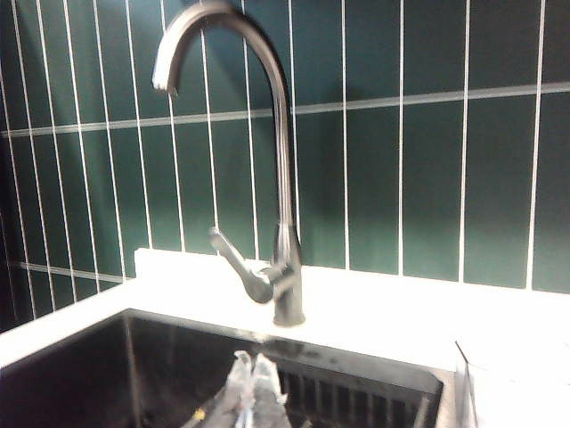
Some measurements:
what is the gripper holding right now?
nothing that i can see
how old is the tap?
i can't tell its age from a photo.
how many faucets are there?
just one
Hey, is the faucet @ 283,177 within 0.8 meters of your fingertips right now?
yes
